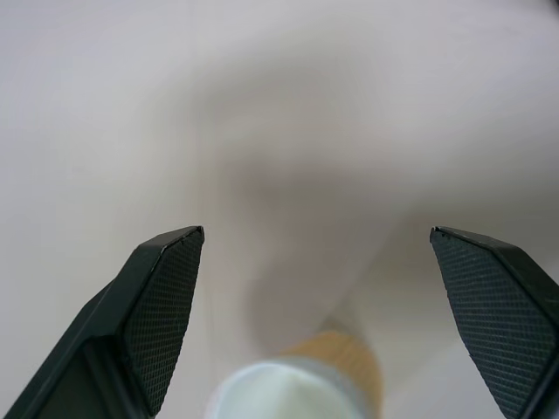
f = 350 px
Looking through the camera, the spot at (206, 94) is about 24.5 cm away.
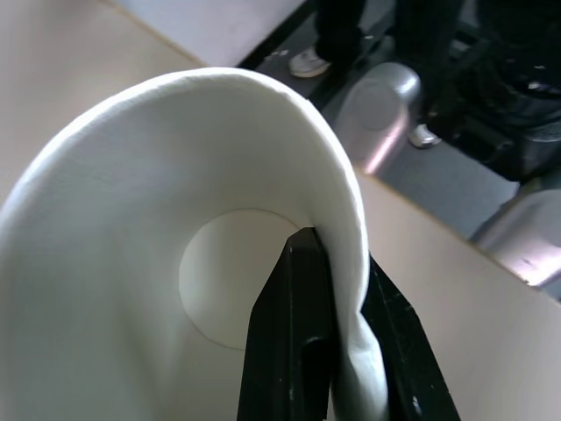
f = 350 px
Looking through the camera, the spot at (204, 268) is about 12.0 cm away.
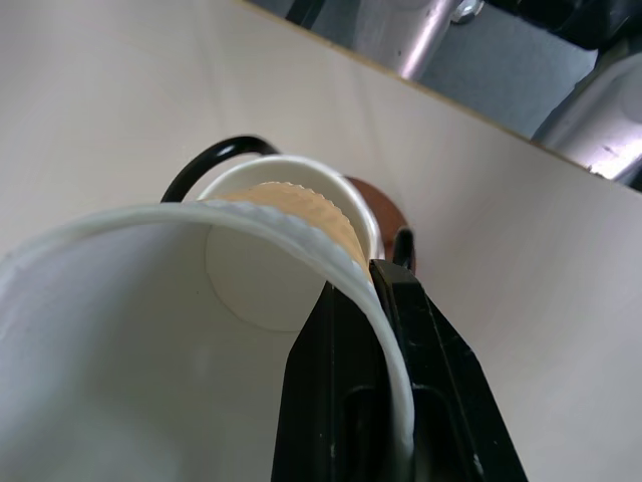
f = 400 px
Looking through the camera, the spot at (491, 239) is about 23.7 cm away.
